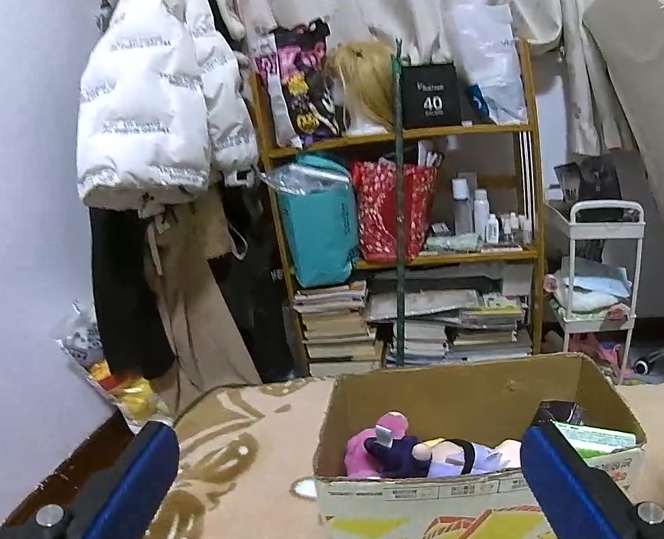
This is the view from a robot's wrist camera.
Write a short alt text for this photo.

A cluttered bedroom with an open box of soft toys in front of a full set of shelves.

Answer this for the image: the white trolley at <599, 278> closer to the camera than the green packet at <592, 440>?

Nope

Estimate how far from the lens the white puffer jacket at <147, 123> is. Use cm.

72.9

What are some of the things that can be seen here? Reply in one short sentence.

There is a white puffy jacket, a blonde wig, a teal bag, stacks of books, some bottles, a white cart and a cardboard box.

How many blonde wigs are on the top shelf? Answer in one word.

One

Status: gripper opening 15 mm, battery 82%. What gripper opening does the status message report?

15 mm

